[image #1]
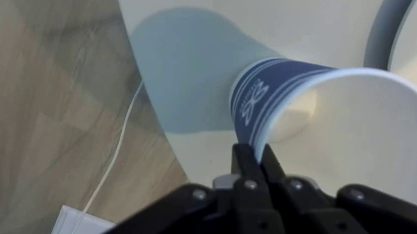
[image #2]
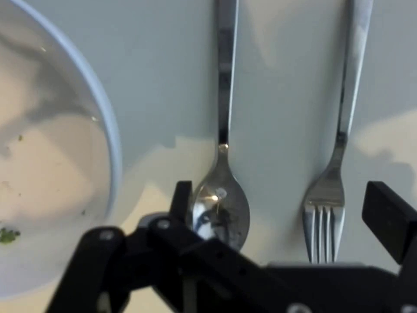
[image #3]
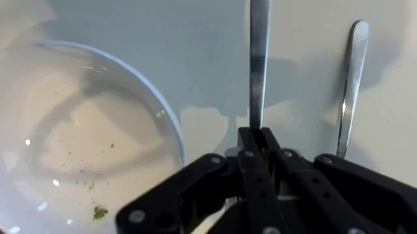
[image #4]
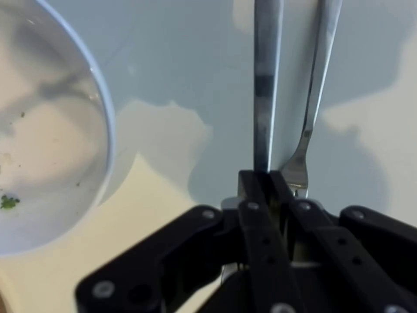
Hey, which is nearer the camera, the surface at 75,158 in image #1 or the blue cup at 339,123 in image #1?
the blue cup at 339,123 in image #1
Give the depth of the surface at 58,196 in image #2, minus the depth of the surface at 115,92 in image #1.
-87.0 centimetres
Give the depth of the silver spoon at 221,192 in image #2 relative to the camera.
21.6 centimetres
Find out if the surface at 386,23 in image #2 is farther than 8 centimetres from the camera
yes
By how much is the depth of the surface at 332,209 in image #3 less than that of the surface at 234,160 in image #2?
13.5 centimetres
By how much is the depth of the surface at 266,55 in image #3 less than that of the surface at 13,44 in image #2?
4.0 centimetres
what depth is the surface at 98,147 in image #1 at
118.9 centimetres
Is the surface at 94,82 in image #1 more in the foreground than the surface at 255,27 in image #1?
no
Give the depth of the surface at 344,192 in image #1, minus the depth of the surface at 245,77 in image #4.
-10.2 centimetres
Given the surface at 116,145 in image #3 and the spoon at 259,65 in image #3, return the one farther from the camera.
the surface at 116,145 in image #3
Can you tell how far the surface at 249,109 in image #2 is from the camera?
20.3 centimetres
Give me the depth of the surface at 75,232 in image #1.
125.4 centimetres
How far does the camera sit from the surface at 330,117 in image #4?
23.5 centimetres
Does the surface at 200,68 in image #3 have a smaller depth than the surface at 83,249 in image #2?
no
